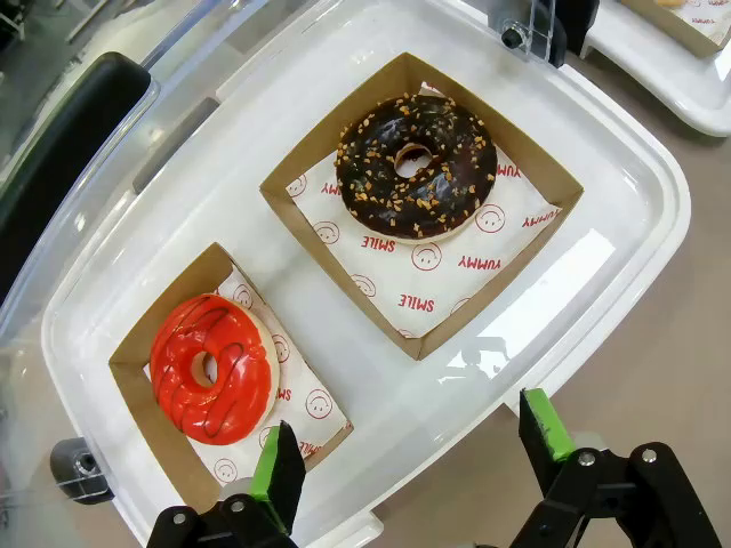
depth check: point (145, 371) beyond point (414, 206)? Yes.
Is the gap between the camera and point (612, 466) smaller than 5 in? Yes.
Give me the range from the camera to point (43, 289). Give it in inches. 11.9
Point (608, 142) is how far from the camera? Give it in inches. 8.5
